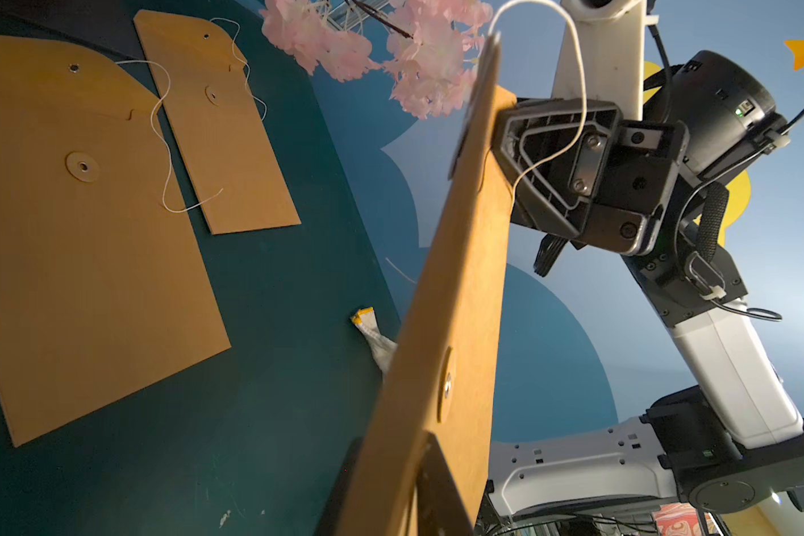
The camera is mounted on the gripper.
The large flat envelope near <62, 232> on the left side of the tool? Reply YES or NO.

YES

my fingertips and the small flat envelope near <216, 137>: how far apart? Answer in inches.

approx. 17.2 in

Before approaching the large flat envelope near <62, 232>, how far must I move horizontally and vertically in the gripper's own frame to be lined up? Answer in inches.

left by 9.2 in, down by 1.5 in

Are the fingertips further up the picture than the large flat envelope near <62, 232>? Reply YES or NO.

NO

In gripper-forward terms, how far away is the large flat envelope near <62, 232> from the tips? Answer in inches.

approx. 6.9 in

